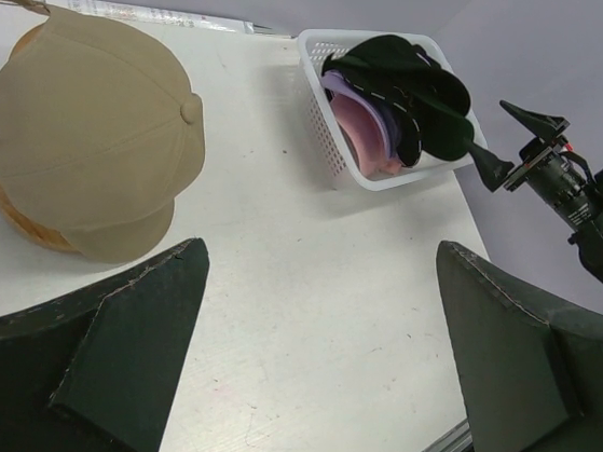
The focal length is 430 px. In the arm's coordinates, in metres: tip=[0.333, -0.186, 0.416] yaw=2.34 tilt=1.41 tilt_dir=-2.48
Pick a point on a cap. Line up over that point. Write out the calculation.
Cap: pixel (103, 138)
Going straight down, the gripper lands at: (118, 367)
Offset right in the picture ≈ -0.077 m
Offset up in the picture ≈ 0.129 m
Picture right, in the arm's axes = (cos(yaw), sin(yaw)) = (cos(2.34), sin(2.34)) = (-0.696, 0.718)
Picture up, in the arm's axes = (-sin(yaw), cos(yaw)) = (-0.718, -0.696)
Move = offset right × picture right + offset up × picture up = -0.077 × (-0.696, 0.718) + 0.129 × (-0.718, -0.696) = (-0.039, -0.145) m
Goal = tip + move = (0.333, -0.186) + (-0.039, -0.145) = (0.294, -0.331) m
Distance to move = √((-0.039)² + (-0.145)²) = 0.150 m
Lined up to begin with (within 0.02 m)? 0.150 ≥ 0.02, so no
